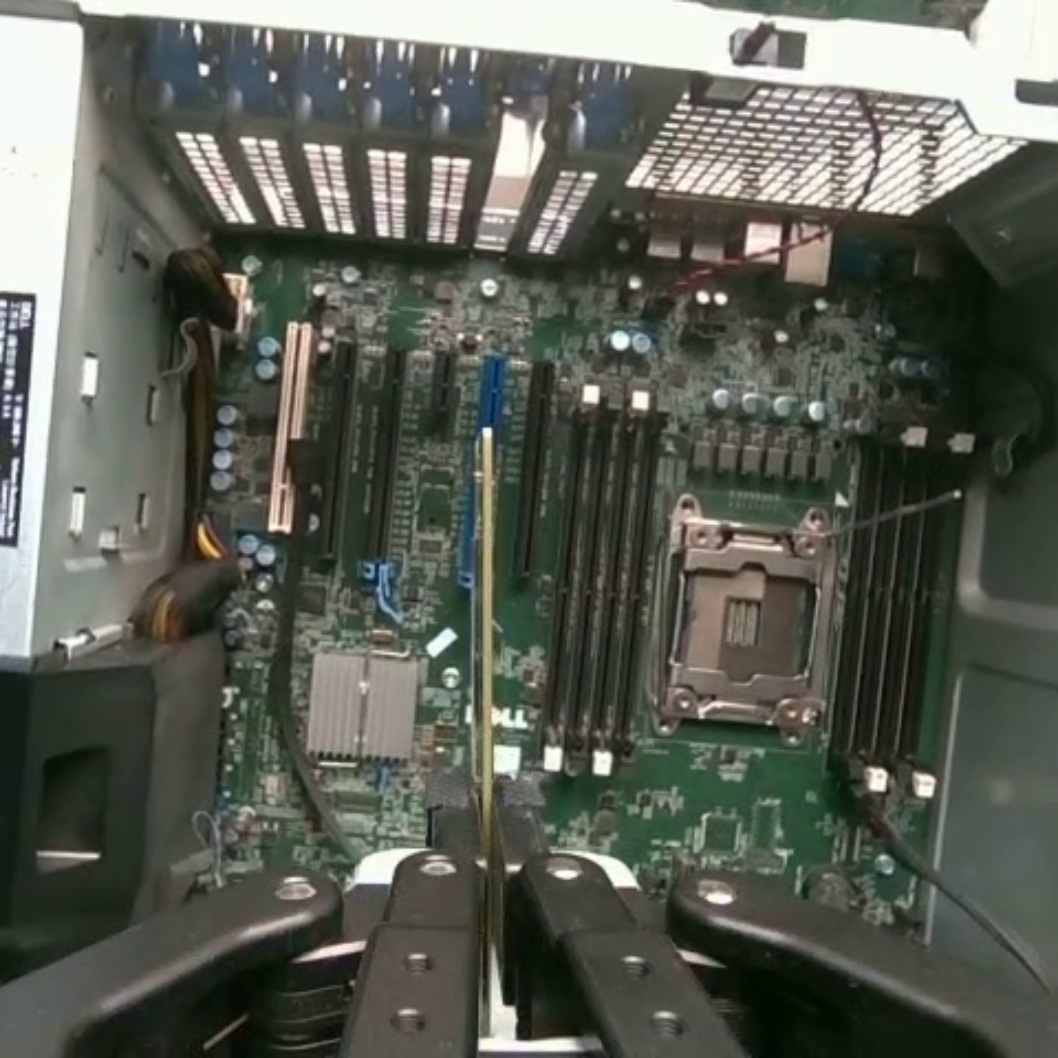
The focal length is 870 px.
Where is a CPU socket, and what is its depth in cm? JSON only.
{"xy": [746, 589], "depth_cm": 37.2}
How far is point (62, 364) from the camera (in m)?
0.230
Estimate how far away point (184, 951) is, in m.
0.086
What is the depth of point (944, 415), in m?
0.374
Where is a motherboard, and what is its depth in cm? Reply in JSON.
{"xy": [730, 446], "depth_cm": 36.6}
